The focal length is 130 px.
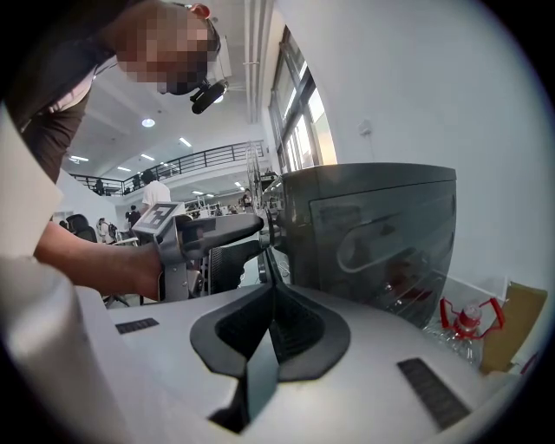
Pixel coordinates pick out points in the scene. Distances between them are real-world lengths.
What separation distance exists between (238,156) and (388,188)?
6.092 meters

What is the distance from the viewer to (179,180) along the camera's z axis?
191.50 inches

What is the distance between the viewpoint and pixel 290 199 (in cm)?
11.8

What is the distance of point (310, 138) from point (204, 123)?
525.5 centimetres

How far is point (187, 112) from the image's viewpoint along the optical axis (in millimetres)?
3939

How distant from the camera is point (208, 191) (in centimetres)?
629.5

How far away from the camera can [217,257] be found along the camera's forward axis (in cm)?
21.3

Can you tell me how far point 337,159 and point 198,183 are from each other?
5.942 meters

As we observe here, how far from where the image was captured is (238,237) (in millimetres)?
165

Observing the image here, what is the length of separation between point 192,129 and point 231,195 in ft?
12.153

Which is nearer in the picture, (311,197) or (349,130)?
(311,197)

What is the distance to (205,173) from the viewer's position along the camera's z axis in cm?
503.9

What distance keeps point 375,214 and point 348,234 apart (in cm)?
4.1

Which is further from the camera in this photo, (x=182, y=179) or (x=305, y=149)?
(x=182, y=179)

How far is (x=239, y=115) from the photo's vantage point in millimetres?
4683

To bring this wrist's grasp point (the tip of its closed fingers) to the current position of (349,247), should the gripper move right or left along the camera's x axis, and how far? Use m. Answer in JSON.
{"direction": "right", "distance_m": 0.079}

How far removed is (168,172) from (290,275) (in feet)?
24.381

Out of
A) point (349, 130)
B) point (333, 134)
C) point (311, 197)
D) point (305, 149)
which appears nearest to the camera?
point (311, 197)

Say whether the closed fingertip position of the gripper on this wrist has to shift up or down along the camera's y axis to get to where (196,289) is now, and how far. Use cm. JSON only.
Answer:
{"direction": "down", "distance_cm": 3.1}

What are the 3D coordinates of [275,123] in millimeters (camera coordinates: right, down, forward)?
(-92, -3308, 3913)

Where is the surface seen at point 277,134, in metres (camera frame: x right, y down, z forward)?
(-0.003, -2.865, 3.965)

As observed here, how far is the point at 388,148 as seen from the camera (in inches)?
22.50

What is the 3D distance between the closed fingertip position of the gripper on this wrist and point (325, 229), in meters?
0.070

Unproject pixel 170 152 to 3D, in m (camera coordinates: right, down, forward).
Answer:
(-5.008, -3.166, 4.700)

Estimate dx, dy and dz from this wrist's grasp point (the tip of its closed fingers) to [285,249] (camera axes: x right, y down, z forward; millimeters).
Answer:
(15, -23, 25)

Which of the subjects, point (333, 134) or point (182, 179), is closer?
point (333, 134)

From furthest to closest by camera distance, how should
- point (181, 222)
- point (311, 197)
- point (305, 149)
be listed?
point (305, 149) > point (181, 222) > point (311, 197)
